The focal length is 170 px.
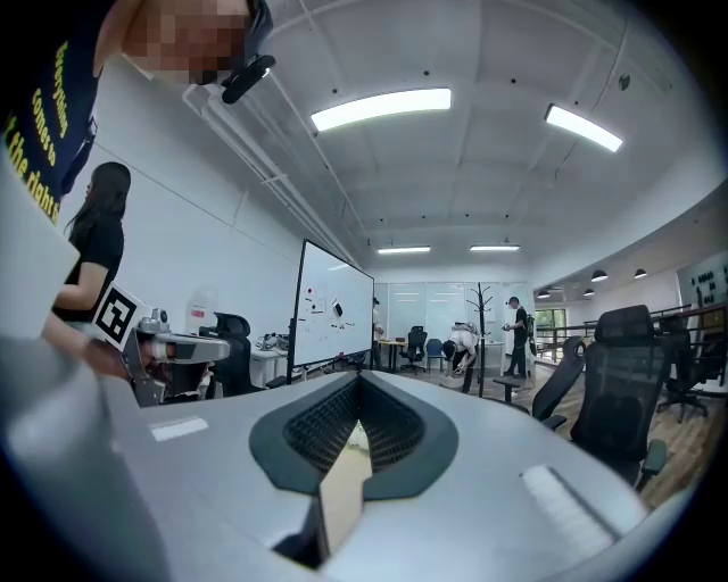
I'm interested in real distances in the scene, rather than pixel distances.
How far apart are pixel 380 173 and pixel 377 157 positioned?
0.35 meters

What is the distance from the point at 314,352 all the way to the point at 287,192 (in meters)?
2.09

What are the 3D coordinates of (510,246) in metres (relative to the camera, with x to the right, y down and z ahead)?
(3.306, -0.914, 3.090)

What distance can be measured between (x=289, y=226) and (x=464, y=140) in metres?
3.14

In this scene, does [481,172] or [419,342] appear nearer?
[481,172]

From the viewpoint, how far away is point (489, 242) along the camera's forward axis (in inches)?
167.35

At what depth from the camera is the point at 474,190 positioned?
9.271 feet

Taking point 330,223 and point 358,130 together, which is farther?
point 330,223

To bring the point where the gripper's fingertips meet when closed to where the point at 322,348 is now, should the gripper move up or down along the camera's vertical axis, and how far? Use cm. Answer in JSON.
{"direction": "down", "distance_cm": 42.2}

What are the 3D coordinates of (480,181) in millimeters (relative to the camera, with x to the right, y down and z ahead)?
(2246, -2005, 2575)

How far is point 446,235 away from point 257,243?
441.0 centimetres

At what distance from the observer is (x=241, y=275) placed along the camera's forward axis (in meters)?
1.88

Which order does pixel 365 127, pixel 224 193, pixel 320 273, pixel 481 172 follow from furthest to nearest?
pixel 481 172 > pixel 365 127 > pixel 224 193 > pixel 320 273

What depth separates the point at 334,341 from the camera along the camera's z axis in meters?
1.42

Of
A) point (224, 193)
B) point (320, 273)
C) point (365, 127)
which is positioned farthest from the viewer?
point (365, 127)

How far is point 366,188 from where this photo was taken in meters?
3.16

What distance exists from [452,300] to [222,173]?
17.570ft

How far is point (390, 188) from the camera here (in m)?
3.12

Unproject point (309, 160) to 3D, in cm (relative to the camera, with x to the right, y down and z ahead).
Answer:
(-86.6, -210.9, 243.4)

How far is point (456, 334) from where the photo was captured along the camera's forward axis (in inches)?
91.30

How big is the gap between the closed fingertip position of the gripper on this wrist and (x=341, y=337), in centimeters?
145.8

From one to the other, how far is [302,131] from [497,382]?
3.73m

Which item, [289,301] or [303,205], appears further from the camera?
[289,301]

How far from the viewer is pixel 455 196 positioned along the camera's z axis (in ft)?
10.13

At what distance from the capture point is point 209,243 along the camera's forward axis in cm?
147.7

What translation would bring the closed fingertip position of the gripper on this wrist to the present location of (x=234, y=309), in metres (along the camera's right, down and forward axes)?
(-1.482, 0.215, 1.638)

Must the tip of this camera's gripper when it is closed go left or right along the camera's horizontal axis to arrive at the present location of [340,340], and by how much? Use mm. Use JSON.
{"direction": "left", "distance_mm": 182}
